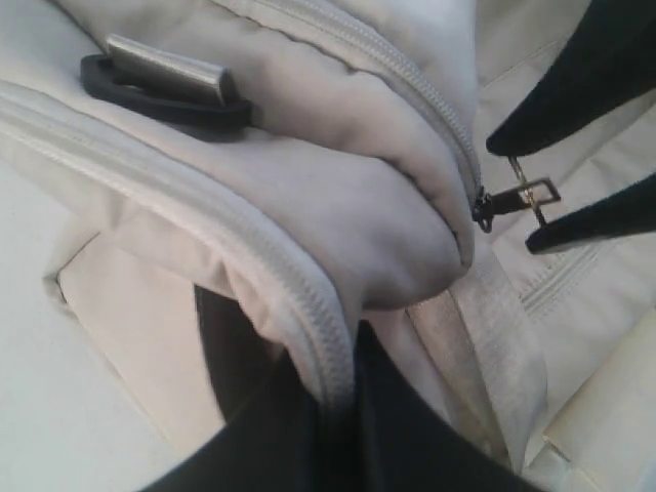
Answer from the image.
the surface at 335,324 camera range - 88 millimetres
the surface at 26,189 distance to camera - 352 millimetres
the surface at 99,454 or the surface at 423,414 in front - the surface at 423,414
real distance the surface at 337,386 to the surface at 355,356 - 10 millimetres
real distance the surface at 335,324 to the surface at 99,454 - 269 millimetres
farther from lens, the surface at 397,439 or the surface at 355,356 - the surface at 355,356
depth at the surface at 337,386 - 87 millimetres
